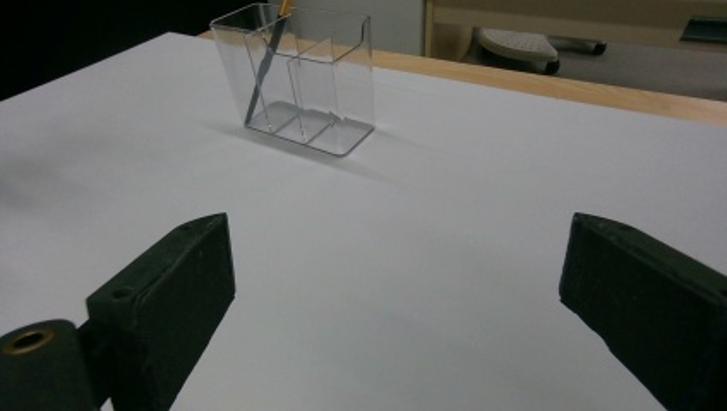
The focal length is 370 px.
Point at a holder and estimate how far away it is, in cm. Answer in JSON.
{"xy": [321, 81], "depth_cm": 28.1}
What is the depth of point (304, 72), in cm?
28.5
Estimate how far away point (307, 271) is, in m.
0.24
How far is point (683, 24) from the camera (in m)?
1.06
